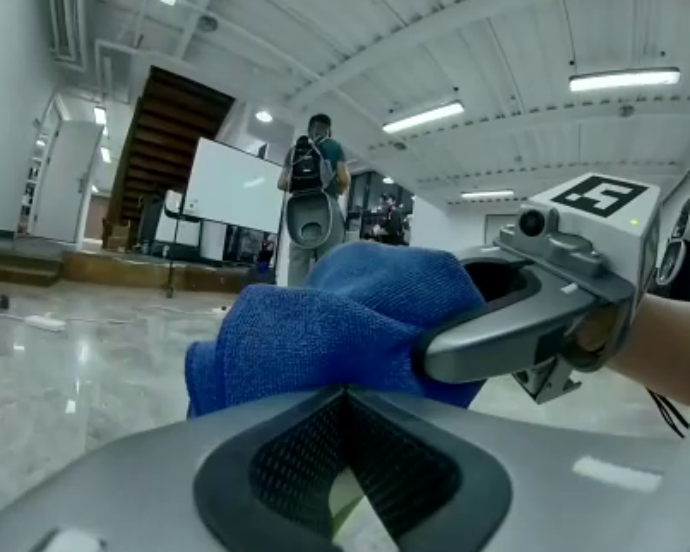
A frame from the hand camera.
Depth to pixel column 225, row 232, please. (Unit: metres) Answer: 3.156 metres
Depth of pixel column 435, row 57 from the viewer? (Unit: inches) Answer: 85.4 inches
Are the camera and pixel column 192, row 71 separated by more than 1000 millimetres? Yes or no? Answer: yes
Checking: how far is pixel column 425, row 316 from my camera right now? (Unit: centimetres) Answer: 9.7 centimetres
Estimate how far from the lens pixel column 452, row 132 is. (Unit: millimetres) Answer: 3524 millimetres
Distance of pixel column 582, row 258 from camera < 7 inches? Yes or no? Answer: yes
